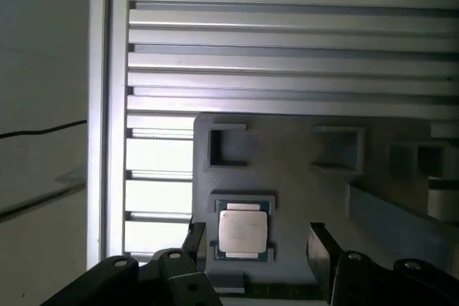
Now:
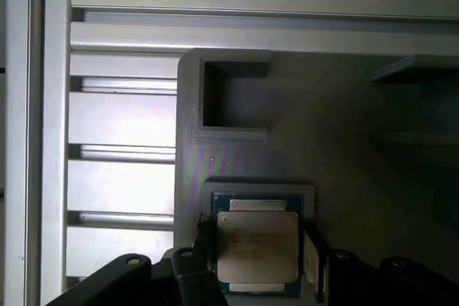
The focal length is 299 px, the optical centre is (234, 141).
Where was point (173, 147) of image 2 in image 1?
[191, 171]
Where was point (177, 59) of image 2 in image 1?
[193, 118]
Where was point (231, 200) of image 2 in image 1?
[228, 204]
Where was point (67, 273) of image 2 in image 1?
[125, 250]
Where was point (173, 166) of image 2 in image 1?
[191, 183]
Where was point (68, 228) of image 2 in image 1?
[126, 222]
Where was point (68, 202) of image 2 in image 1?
[125, 206]
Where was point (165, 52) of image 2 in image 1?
[185, 113]
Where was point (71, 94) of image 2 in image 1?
[127, 139]
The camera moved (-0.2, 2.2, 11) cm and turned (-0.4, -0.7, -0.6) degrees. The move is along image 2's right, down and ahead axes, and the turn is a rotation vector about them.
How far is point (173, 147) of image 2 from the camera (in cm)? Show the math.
In image 1: (191, 171)
Lens distortion: small
Corrected for the turn = (191, 171) rotated by (0.4, 0.7, 0.6) degrees = (194, 168)
Disparity in x = 194 − 173 = 21 px
Pixels from centre = 194 − 234 = -40 px
Depth = (focal length × move right − pixels from centre × move ahead) / disparity = (299 × (-0.2) − (-40) × 11) / 21 = (-59.8 − (-440)) / 21 = 380.2 / 21 = 18.1 cm
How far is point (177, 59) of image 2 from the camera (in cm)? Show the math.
In image 1: (193, 118)
Lens distortion: small
Corrected for the turn = (193, 118) rotated by (0.4, 0.7, 0.6) degrees = (197, 116)
Disparity in y = 116 − 59 = 57 px
Pixels from centre = 116 − 141 = -25 px
Depth = (focal length × move down − pixels from centre × move ahead) / disparity = (299 × 2.2 − (-25) × 11) / 57 = (657.8 − (-275)) / 57 = 932.8 / 57 = 16.4 cm
